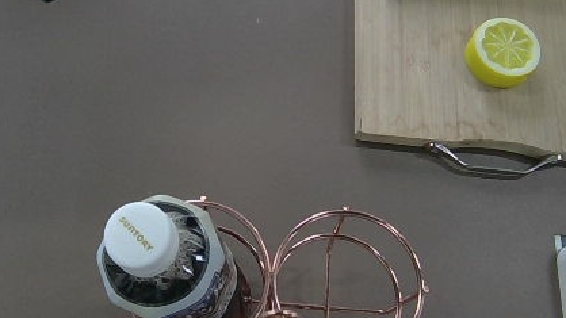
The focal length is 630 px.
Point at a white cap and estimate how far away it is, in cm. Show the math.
Position in the image: (140, 237)
Edges: (114, 212), (168, 266)
Apparent size = √((168 − 114)² + (266 − 212)²) = 76 px
True size ≈ 3.6 cm
Depth = focal length × true size ÷ apparent size = 630 × 3.6 ÷ 76 = 29.8 cm
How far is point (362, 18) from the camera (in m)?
0.565
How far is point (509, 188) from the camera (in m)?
0.529
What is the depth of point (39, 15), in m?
0.555
